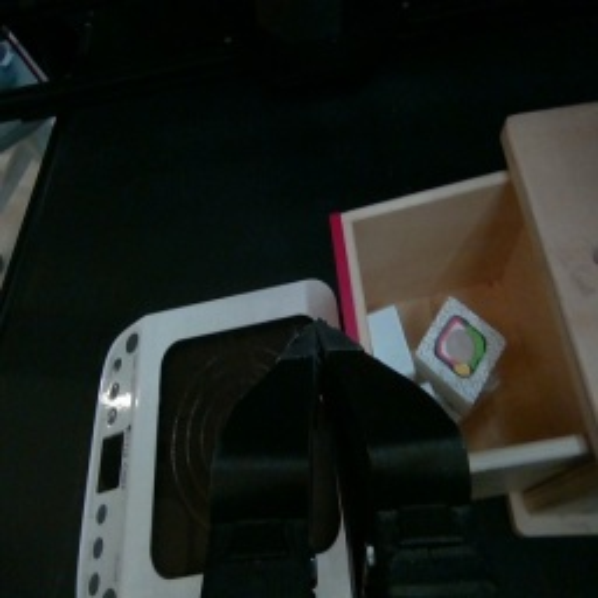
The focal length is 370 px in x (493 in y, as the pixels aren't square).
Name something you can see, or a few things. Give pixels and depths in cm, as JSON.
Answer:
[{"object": "open drawer", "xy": [386, 258], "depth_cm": 24.2}]

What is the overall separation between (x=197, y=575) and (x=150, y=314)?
16.4 centimetres

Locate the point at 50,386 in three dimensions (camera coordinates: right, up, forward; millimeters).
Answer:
(-207, -54, 302)

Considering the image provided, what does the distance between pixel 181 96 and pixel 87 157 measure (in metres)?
0.122

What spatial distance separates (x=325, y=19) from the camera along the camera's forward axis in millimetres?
389

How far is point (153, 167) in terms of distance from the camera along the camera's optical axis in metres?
0.401

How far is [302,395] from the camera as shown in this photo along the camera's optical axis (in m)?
0.093

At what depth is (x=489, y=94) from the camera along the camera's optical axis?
0.368 metres

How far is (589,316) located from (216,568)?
174mm

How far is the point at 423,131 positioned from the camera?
1.178 feet

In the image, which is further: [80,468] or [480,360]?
[80,468]

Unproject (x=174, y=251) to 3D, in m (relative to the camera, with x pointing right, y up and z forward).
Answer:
(-0.117, 0.034, 0.344)

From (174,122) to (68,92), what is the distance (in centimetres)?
15.9

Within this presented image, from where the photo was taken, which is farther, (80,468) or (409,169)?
(409,169)

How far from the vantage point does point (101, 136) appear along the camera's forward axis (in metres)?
0.439

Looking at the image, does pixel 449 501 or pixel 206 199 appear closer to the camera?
pixel 449 501

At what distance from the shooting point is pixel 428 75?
39.4 cm

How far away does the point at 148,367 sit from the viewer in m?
0.285
